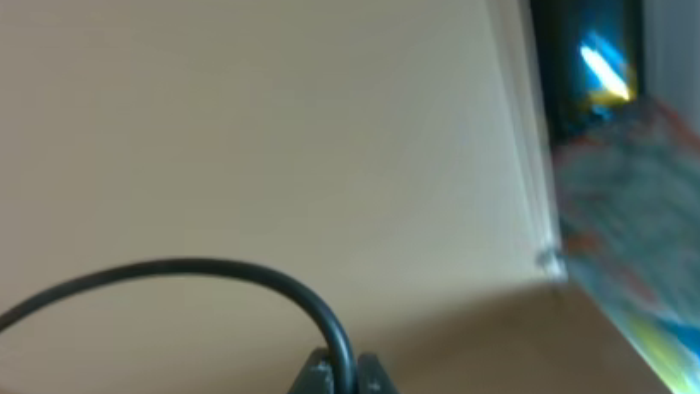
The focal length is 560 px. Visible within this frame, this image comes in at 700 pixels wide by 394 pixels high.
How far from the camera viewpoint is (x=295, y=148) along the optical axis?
58.6 cm

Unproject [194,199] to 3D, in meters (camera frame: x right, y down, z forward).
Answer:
(-0.164, 0.002, 0.587)

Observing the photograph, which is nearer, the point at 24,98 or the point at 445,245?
the point at 24,98

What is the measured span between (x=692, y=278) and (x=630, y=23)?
1137 millimetres

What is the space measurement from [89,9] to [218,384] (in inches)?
24.65

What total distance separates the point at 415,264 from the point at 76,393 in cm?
49.9

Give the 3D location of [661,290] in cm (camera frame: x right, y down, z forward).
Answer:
(129.6, 38.8, 230.8)

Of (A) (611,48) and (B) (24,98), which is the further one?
(A) (611,48)

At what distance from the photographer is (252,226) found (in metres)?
0.65

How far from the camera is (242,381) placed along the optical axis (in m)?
0.89

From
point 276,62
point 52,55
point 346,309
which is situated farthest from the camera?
point 346,309

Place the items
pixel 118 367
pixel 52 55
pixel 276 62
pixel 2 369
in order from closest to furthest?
1. pixel 52 55
2. pixel 276 62
3. pixel 2 369
4. pixel 118 367

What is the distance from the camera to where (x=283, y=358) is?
2.904 feet

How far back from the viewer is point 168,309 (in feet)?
2.29

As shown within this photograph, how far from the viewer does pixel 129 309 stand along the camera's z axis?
0.67 metres

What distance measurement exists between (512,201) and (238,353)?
458 millimetres

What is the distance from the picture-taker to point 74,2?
408mm

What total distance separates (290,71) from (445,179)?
0.28m

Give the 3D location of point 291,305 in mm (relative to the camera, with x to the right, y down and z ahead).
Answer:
(-82, 153, 789)

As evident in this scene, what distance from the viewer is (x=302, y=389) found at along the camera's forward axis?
0.08 m

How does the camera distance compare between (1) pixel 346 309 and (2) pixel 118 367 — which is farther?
(1) pixel 346 309

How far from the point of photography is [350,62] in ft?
1.75

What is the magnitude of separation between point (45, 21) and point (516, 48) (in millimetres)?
448
